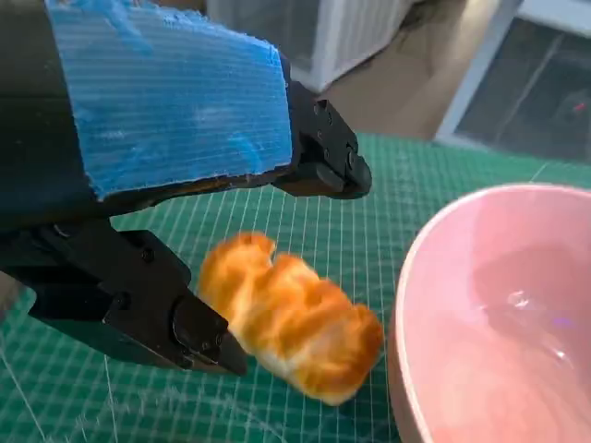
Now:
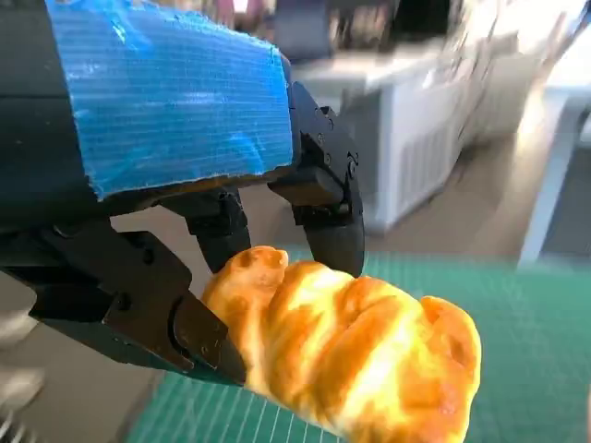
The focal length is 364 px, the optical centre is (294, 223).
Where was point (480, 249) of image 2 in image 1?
[407, 117]
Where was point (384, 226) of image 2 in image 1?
[319, 84]
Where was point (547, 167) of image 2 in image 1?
[484, 37]
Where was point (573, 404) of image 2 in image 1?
hidden
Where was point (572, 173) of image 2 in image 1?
[504, 47]
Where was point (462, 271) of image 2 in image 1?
[369, 138]
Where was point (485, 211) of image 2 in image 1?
[419, 78]
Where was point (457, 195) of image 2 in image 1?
[397, 57]
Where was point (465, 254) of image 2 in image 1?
[392, 120]
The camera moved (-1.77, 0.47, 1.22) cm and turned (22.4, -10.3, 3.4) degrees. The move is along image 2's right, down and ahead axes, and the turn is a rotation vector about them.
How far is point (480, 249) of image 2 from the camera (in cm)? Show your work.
In image 1: (407, 117)
Lens distortion: small
Without the rotation = (407, 117) rotated by (-22.4, 10.3, -3.4) degrees = (476, 252)
Disparity in x = 476 - 480 = -4 px, too small to triangulate
Depth by eye ≈ 133.2 cm
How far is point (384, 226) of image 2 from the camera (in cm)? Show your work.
In image 1: (319, 84)
Lens distortion: small
Without the rotation = (319, 84) rotated by (-22.4, 10.3, -3.4) degrees = (379, 228)
Disparity in x = 379 - 384 = -5 px, too small to triangulate
Depth by eye ≈ 151.8 cm
